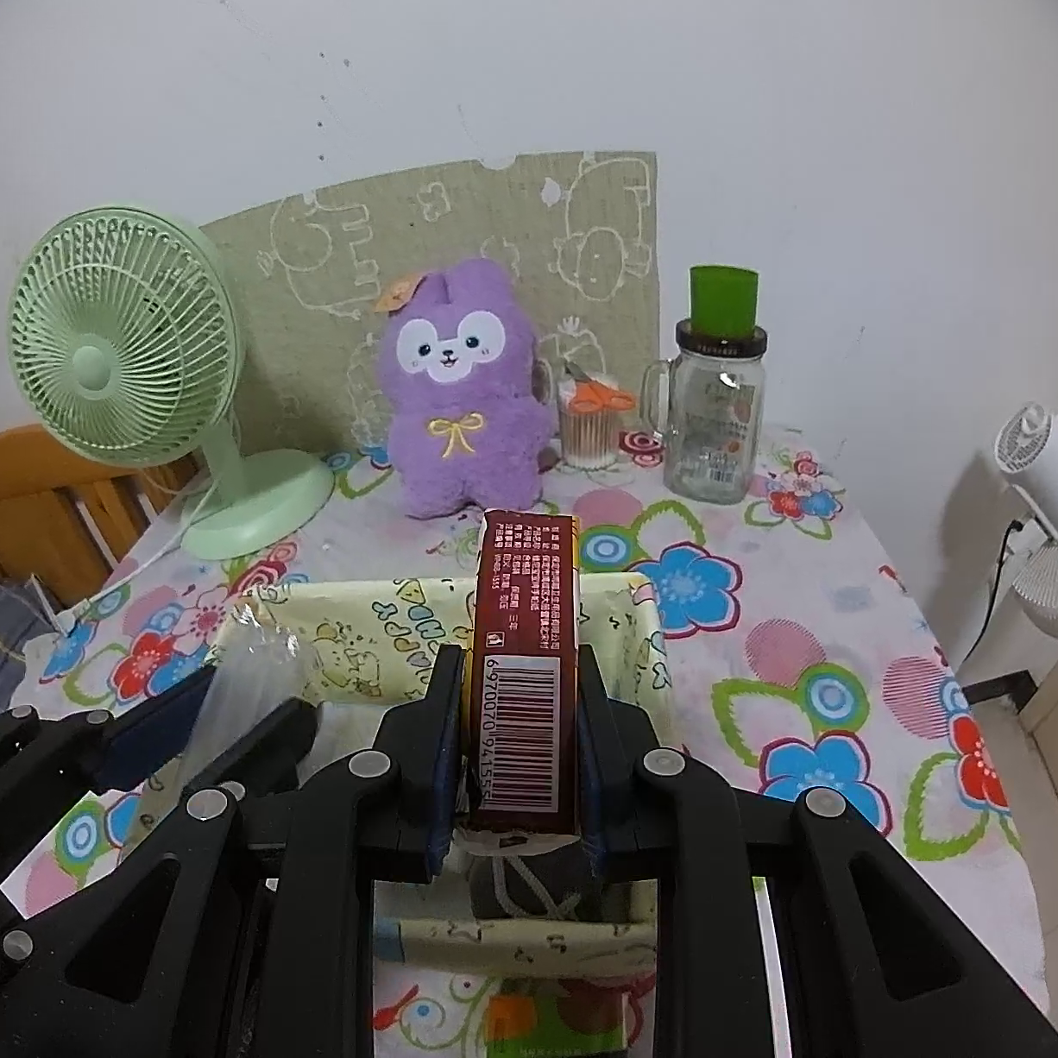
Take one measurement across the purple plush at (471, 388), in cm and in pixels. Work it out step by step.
Physical span ≈ 11.7 cm
Edges: (392, 405), (531, 377)
Span in pixels = √((531 − 392)² + (405 − 377)²) = 142 px
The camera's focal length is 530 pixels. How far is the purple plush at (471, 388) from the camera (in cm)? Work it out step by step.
Distance = focal length × physical span ÷ span in pixels = 530 × 11.7 ÷ 142 = 43.7 cm
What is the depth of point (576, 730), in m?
0.092
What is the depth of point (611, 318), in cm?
47.0
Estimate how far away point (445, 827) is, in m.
0.075
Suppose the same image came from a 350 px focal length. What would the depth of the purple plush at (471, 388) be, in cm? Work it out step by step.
Distance = focal length × physical span ÷ span in pixels = 350 × 11.7 ÷ 142 = 28.8 cm
